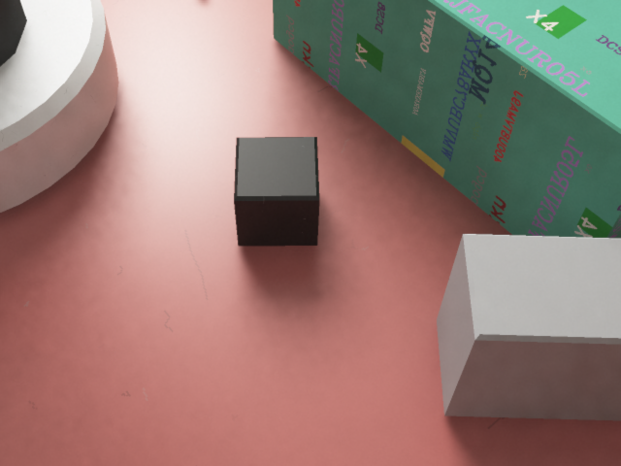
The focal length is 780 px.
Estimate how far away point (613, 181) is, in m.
0.225
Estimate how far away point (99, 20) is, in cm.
29.0
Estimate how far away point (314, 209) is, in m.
0.255
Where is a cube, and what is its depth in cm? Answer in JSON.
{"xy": [277, 191], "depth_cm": 25.1}
